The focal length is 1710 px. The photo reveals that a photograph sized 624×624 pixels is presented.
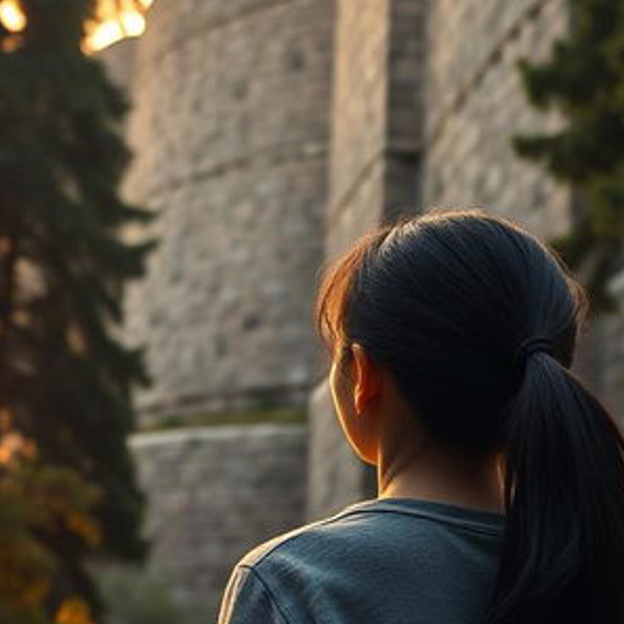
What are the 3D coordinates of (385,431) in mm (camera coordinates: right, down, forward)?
(72, 117, 1688)

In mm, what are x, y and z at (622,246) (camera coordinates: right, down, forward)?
(3313, -690, 18117)

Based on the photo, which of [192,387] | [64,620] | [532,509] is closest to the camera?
[532,509]

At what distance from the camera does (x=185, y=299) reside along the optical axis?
3491 centimetres

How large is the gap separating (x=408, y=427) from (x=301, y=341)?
1223 inches

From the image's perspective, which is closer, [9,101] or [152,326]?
[9,101]

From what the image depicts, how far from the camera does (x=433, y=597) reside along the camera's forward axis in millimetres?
1547

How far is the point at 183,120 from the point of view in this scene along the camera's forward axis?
3699 centimetres

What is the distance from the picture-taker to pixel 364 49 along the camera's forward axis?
30145 millimetres

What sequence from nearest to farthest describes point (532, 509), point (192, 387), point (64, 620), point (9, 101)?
point (532, 509)
point (64, 620)
point (9, 101)
point (192, 387)

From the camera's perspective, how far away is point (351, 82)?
31048 mm

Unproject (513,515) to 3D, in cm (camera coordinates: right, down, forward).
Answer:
(18, 19, 157)

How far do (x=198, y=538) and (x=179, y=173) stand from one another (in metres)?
9.00

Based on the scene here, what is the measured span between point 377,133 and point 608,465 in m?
26.8

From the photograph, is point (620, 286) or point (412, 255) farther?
point (620, 286)

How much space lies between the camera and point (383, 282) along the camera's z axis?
1.67m

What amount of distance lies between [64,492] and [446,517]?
1056 cm

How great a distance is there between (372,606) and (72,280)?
15915 mm

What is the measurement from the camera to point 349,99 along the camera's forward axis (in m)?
31.0

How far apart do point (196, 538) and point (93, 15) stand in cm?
1538

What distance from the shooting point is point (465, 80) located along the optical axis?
2455 centimetres

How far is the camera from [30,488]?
11.8 metres

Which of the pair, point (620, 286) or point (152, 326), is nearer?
point (620, 286)
